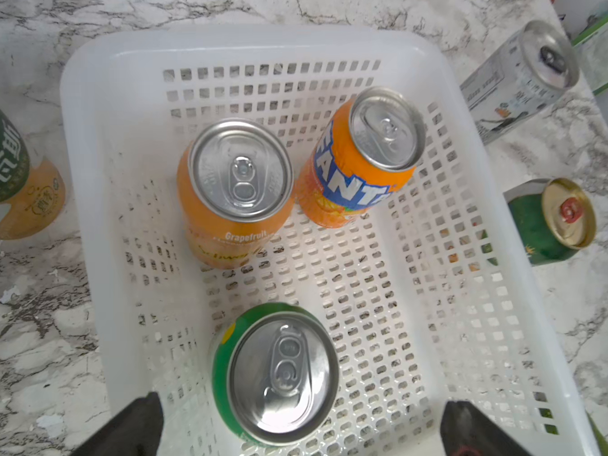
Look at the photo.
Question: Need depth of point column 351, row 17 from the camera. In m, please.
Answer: 0.382m

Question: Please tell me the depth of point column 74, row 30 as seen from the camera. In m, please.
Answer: 0.272m

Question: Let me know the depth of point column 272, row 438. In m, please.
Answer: 0.129m

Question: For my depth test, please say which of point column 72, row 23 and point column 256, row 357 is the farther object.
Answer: point column 72, row 23

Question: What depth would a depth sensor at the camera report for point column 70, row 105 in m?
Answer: 0.154m

